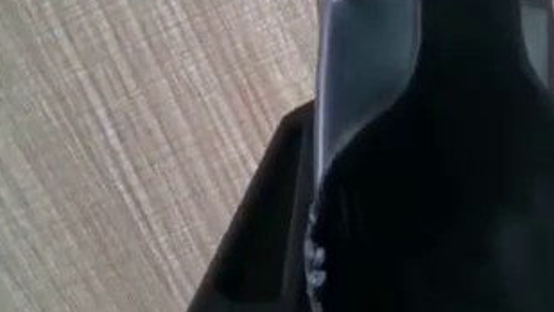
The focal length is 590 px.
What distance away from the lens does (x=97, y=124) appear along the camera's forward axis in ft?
0.65

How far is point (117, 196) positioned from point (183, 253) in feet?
0.09

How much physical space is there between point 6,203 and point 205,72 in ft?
0.26

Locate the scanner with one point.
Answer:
[477,226]

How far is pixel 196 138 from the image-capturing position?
0.641ft

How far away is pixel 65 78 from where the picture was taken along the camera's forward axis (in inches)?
7.72

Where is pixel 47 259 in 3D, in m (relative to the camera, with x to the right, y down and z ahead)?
(-0.075, 0.035, 0.209)

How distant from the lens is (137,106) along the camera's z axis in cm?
19.5

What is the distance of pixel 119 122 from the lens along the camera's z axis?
197 millimetres

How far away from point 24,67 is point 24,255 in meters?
0.06

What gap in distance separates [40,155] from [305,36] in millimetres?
94

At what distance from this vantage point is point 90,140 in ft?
0.65

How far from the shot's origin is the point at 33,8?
19.3 centimetres

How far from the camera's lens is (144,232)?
8.00 inches

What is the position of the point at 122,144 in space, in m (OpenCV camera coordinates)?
(-0.049, -0.004, 0.198)
